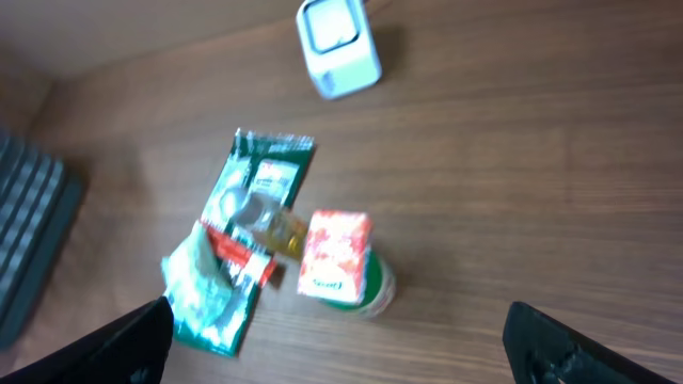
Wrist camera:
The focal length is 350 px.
Please estimate how far the orange Kleenex tissue pack lies ahead of the gripper tips along its pointing axis.
18.0 cm or so.
